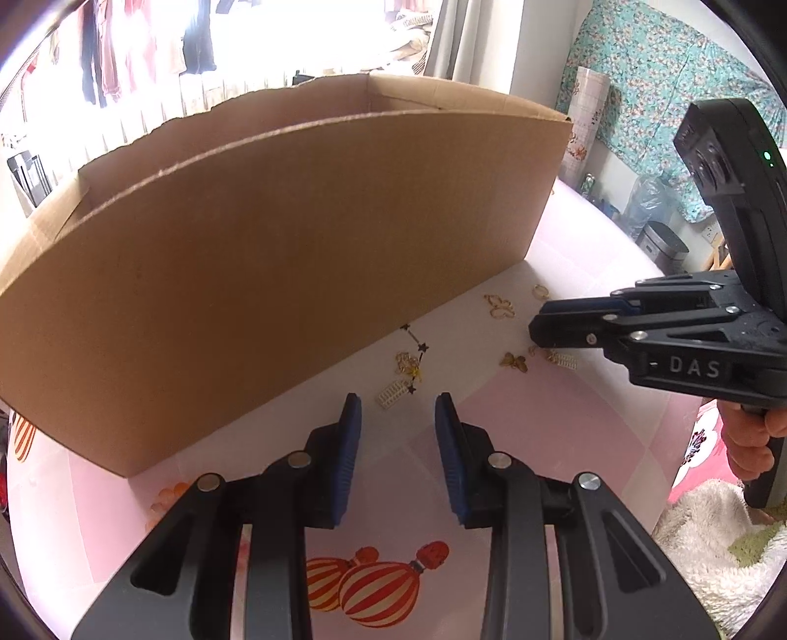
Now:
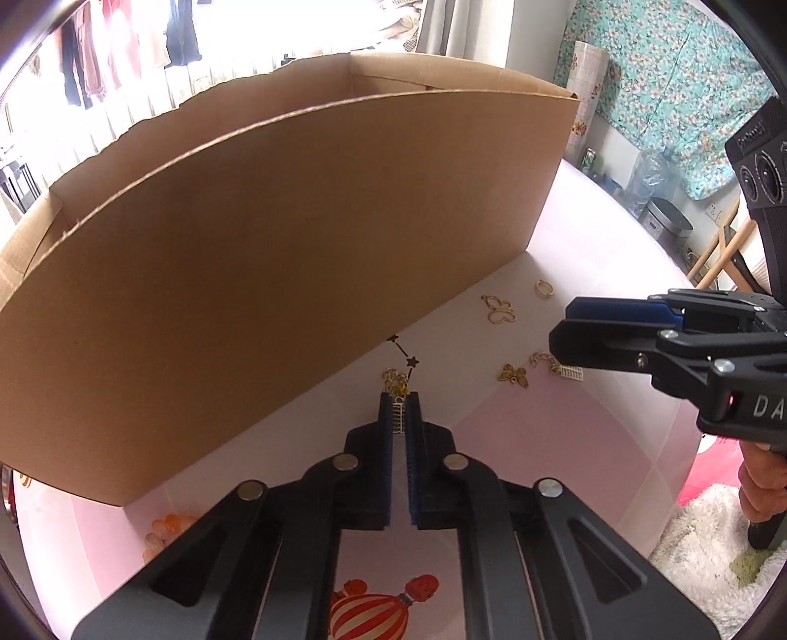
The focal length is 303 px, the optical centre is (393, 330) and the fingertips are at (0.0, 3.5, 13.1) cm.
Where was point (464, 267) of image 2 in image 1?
[466, 269]
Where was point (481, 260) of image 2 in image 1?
[482, 264]
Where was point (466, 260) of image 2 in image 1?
[468, 263]
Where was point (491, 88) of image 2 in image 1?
[493, 110]
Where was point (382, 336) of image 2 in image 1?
[394, 325]
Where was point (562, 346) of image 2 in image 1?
[540, 335]
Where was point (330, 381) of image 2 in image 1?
[347, 367]
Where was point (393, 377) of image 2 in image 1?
[405, 359]
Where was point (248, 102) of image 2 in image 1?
[262, 114]
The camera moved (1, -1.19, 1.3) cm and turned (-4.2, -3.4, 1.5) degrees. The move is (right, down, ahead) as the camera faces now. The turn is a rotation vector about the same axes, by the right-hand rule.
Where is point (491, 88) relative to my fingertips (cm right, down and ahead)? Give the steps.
Match in image 1: (493, 110)
Lens distortion: too large to triangulate
Estimated depth: about 13.1 cm
Right of the camera: about 5.9 cm
Down from the camera: about -14.6 cm
From the fingertips = (right, down, depth) - fingertips = (5.9, -14.6, 13.1) - (0.0, 3.5, 13.1) = (5.9, -18.1, 0.0) cm
Between the fingers? no
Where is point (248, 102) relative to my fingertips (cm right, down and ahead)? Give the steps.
Match in image 1: (262, 114)
Lens distortion: too large to triangulate
Estimated depth: about 17.6 cm
Right of the camera: about -12.0 cm
Down from the camera: about -19.0 cm
From the fingertips = (right, down, depth) - fingertips = (-12.0, -19.0, 17.6) - (0.0, 3.5, 13.1) = (-12.0, -22.5, 4.5) cm
Between the fingers? no
